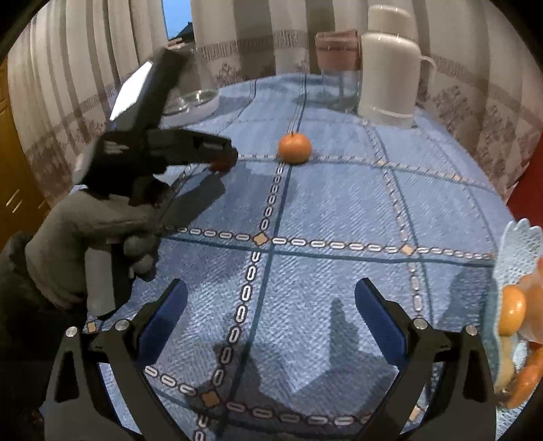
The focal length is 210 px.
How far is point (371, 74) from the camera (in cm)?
27.3
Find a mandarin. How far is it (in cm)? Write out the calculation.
Position in the image: (294, 148)
Edge pixels: (278, 148), (312, 148)
Apparent size = 312 − 278 = 34 px
Actual size ≈ 4.0 cm
Distance = focal length × actual size ÷ apparent size = 210 × 4.0 ÷ 34 = 24.7 cm
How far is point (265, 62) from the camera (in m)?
0.481
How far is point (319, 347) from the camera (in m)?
0.111
